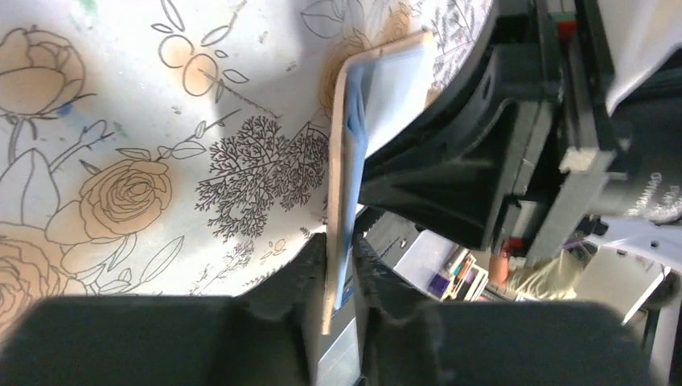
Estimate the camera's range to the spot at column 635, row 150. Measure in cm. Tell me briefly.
About 10.8 centimetres from the camera.

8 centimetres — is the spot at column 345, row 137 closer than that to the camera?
no

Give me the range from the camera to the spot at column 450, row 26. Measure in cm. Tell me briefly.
Looks like 23.3 centimetres.

